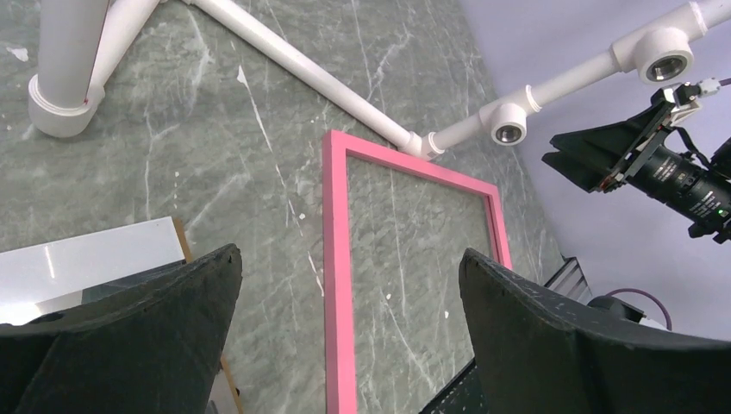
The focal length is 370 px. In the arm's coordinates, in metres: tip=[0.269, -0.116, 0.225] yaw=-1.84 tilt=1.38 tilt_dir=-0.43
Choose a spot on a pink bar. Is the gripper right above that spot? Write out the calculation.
Pink bar: pixel (341, 144)
Where the gripper would land: (192, 315)
Error right in the image ≈ 0.121 m
Error up in the image ≈ 0.206 m
Image right, in the arm's axes = (cos(yaw), sin(yaw)) = (cos(-1.84), sin(-1.84)) = (-0.266, -0.964)
Image up, in the arm's axes = (-sin(yaw), cos(yaw)) = (0.964, -0.266)
Move = error right × image right + error up × image up = 0.121 × (-0.266, -0.964) + 0.206 × (0.964, -0.266) = (0.166, -0.171) m
Target = tip + move = (0.269, -0.116) + (0.166, -0.171) = (0.435, -0.287) m
Length of the move = √(0.166² + (-0.171)²) = 0.238 m
Lined up (within 0.02 m)? 0.238 ≥ 0.02, so no
